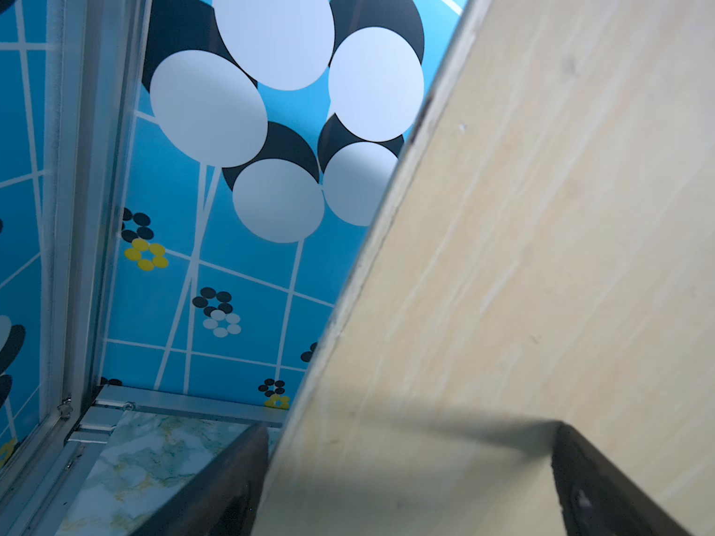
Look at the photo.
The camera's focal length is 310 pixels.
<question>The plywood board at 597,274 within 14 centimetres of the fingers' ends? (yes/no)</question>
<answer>Yes.</answer>
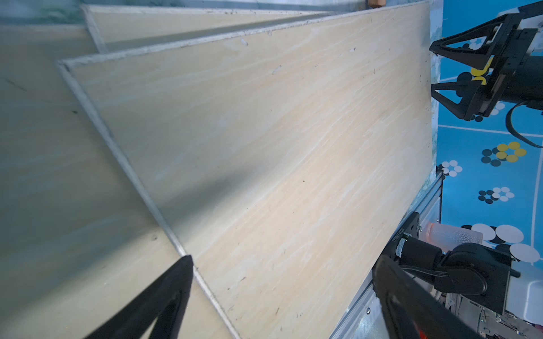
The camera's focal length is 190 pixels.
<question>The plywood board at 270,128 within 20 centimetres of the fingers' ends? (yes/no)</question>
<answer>Yes.</answer>
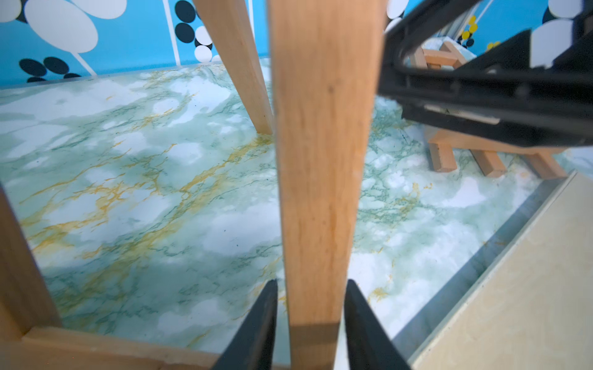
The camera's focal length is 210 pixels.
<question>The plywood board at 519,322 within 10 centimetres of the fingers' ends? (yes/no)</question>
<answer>No.</answer>
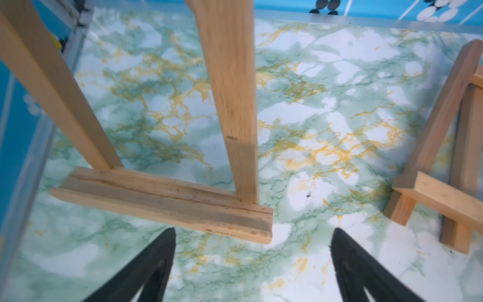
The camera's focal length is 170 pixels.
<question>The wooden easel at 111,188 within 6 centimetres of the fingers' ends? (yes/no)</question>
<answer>No.</answer>
